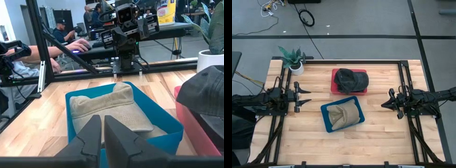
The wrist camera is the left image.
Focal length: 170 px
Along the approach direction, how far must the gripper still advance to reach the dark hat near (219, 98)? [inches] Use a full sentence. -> The dark hat near (219, 98) lies ahead of the gripper tips, along the gripper axis, by 6.2 inches.
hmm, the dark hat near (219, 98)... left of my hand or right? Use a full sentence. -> Relative to my fingers, the dark hat near (219, 98) is on my right.
